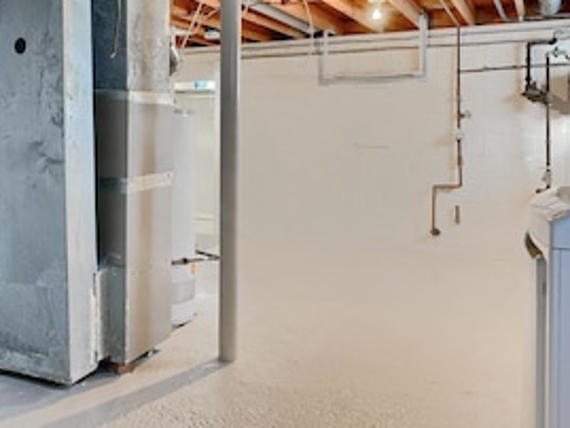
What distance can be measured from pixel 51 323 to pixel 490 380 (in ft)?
6.87

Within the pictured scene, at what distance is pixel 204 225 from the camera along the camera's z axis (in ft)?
21.9

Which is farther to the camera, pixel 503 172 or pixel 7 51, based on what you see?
pixel 503 172

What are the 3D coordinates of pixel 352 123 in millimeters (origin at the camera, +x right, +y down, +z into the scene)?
(637, -936, 6042)

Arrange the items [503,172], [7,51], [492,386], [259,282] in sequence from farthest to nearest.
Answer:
[503,172] > [259,282] > [492,386] > [7,51]

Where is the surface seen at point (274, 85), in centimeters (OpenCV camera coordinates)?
(-14, -140, 625)

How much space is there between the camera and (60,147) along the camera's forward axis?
251 centimetres

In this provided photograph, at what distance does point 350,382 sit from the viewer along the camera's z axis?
9.73ft

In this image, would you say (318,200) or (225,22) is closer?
(225,22)

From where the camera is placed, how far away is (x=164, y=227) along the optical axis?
124 inches

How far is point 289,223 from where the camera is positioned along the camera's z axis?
6.38m

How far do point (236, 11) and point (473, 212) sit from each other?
3.58m

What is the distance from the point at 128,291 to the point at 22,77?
118cm

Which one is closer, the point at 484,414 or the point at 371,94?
the point at 484,414

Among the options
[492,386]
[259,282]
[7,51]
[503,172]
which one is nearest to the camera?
[7,51]

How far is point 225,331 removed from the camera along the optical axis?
312cm

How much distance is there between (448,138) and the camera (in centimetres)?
579

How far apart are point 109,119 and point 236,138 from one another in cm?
67

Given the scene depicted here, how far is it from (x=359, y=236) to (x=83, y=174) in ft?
12.8

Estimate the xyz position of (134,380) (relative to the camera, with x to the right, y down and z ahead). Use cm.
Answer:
(-74, 79, 284)

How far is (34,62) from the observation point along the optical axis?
8.18 feet

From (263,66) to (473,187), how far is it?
2.37 meters

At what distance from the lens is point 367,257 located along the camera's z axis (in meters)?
5.66
